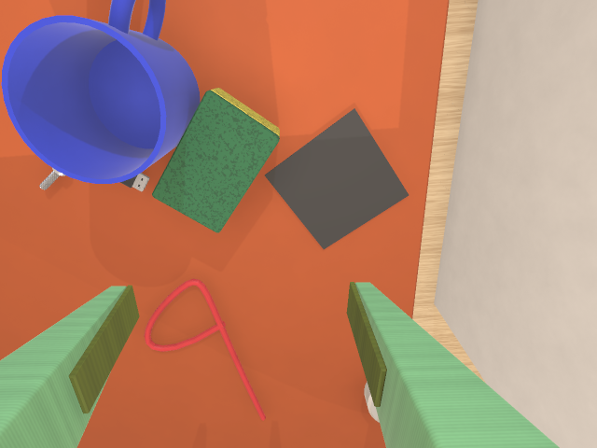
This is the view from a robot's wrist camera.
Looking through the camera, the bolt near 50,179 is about 265 mm away.
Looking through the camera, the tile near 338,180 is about 285 mm away.
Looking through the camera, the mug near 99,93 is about 245 mm away.
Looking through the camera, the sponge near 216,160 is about 234 mm away.
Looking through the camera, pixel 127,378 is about 373 mm away.
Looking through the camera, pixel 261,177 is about 283 mm away.
